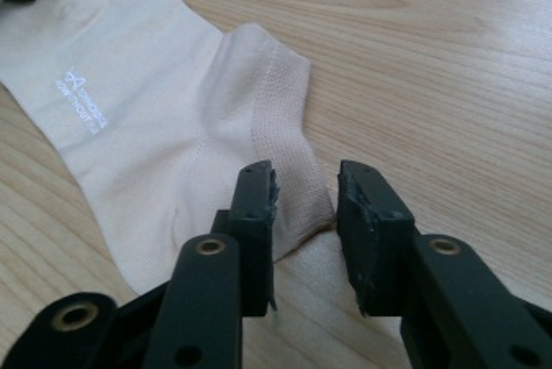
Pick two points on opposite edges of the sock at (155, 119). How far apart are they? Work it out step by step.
True size ≈ 9.1 cm
Opposite edges: (72, 173), (277, 42)
Apparent size = √((277 − 72)² + (173 − 42)²) = 243 px
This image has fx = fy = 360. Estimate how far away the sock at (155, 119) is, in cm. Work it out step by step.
Depth = focal length × true size ÷ apparent size = 360 × 9.1 ÷ 243 = 13.5 cm
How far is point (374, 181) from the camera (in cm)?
8.4
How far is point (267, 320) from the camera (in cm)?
10.1
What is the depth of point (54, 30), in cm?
17.0
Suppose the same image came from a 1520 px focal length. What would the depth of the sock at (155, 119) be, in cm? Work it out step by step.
Depth = focal length × true size ÷ apparent size = 1520 × 9.1 ÷ 243 = 56.9 cm
